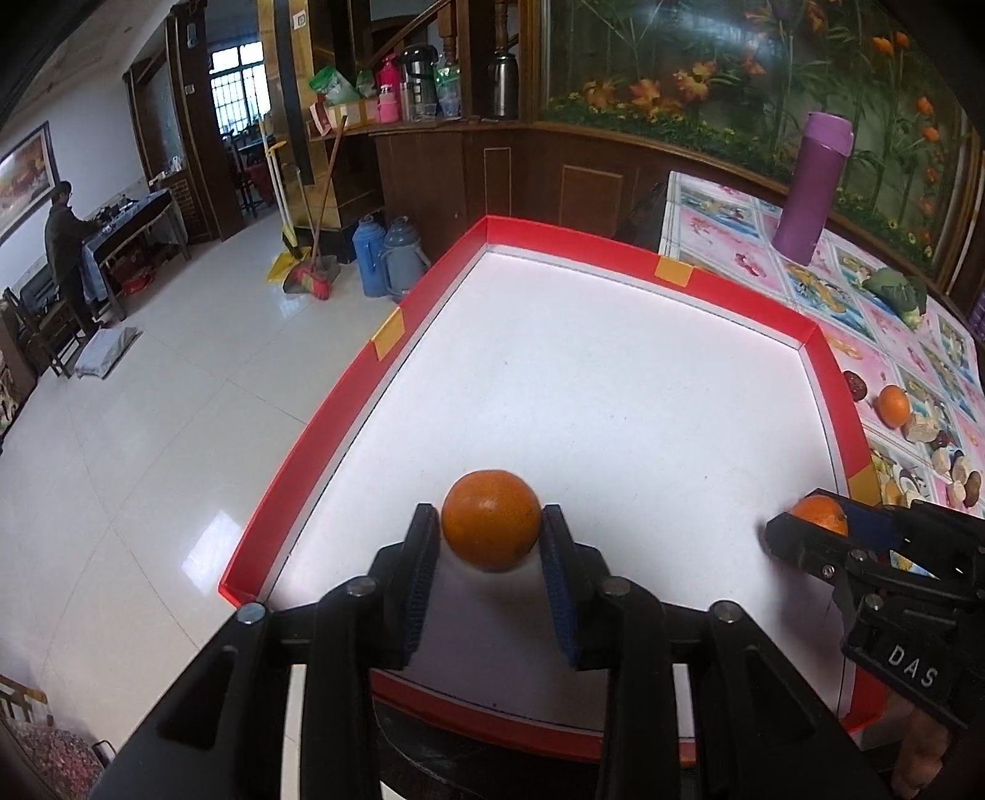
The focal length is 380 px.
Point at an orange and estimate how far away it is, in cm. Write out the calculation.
Pixel: (490, 512)
Edge pixels: (446, 496), (535, 540)
Span in pixels = √((535 - 446)² + (540 - 496)²) = 99 px
Physical span ≈ 3.1 cm
Depth = focal length · physical span / span in pixels = 380 · 3.1 / 99 = 11.9 cm
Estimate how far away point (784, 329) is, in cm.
21.1
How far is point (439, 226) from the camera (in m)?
1.413
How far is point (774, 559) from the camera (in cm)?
12.2
